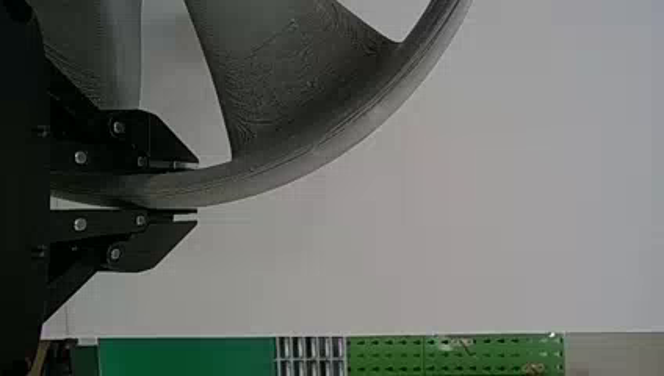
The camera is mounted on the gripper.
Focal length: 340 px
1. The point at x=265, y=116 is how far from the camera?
0.142 meters.
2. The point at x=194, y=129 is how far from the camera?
0.304 meters.
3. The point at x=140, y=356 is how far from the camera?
0.390 meters.
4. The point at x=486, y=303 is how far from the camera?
0.303 meters.
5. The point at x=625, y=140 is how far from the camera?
0.288 meters.
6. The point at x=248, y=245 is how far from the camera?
0.309 meters.
